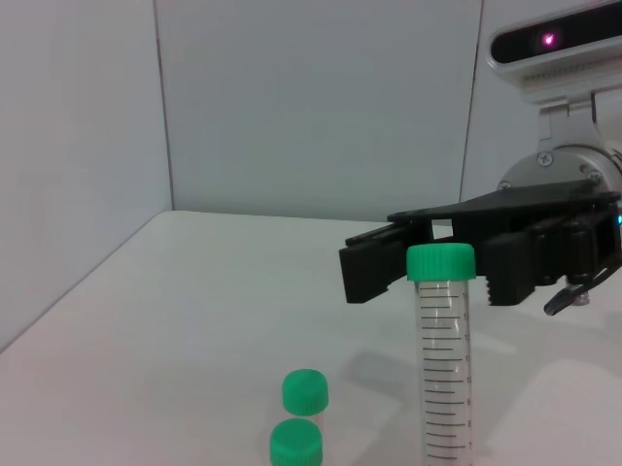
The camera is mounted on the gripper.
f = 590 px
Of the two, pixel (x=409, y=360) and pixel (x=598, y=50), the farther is pixel (x=409, y=360).
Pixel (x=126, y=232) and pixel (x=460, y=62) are 0.422 meters apart.
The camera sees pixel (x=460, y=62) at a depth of 0.660 meters.
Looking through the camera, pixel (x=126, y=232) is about 0.683 meters away.
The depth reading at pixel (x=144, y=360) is 0.475 meters.
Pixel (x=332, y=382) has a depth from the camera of 0.454 meters.
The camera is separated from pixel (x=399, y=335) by 0.516 meters.
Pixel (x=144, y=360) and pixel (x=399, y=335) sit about 0.215 meters from each other.
